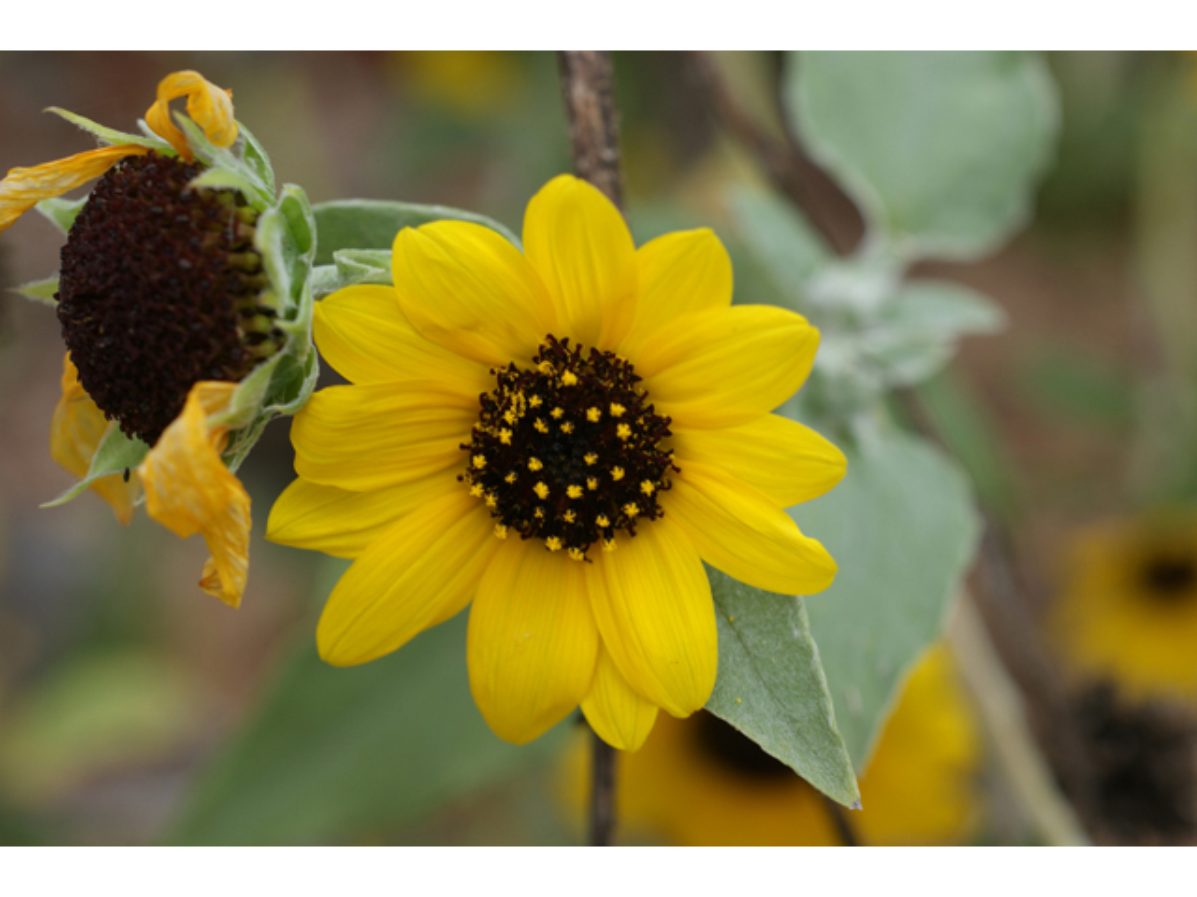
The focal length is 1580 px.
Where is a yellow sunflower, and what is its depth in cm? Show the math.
Location: (554, 462)
Edges: (296, 434), (829, 484)
Size in the image = sqrt((829 - 296)^2 + (484 - 434)^2) = 535 px
Physical size: about 6.7 cm
Depth = focal length * physical size / size in the image = 1580 * 6.7 / 535 = 19.8 cm
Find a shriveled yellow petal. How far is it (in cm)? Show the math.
Location: (202, 490)
Edges: (191, 387), (230, 606)
Size in the image = sqrt((230 - 191)^2 + (606 - 387)^2) = 222 px
Physical size: about 2.5 cm
Depth = focal length * physical size / size in the image = 1580 * 2.5 / 222 = 17.8 cm
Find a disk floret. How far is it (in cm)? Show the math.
Location: (163, 292)
Edges: (152, 441), (167, 157)
Size in the image = sqrt((167 - 152)^2 + (441 - 157)^2) = 284 px
Physical size: about 3.4 cm
Depth = focal length * physical size / size in the image = 1580 * 3.4 / 284 = 18.9 cm
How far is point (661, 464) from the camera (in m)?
0.203
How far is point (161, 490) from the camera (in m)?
0.176
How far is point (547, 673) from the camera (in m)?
0.198
